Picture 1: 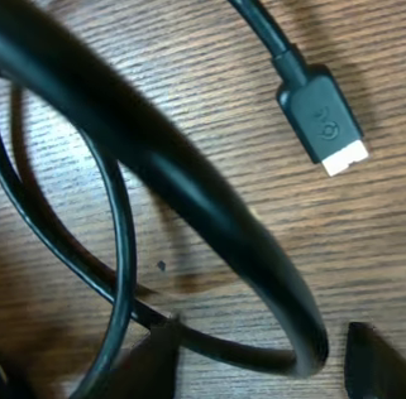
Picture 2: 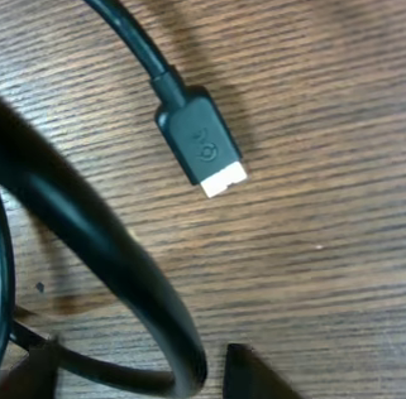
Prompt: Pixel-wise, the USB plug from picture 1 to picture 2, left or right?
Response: left

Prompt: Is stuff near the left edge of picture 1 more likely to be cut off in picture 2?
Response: yes

